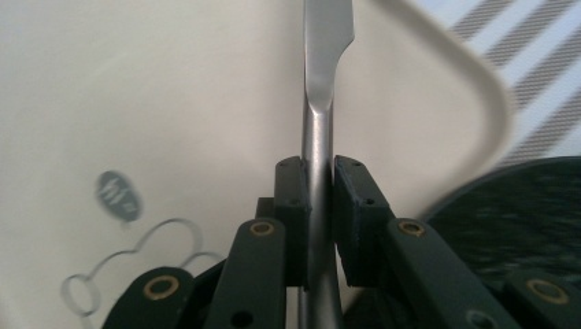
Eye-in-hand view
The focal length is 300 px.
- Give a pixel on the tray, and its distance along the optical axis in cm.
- (170, 82), 16.9 cm
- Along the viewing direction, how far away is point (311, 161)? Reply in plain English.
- The depth is 10.3 cm.
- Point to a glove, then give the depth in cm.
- I can't find the glove in this picture.
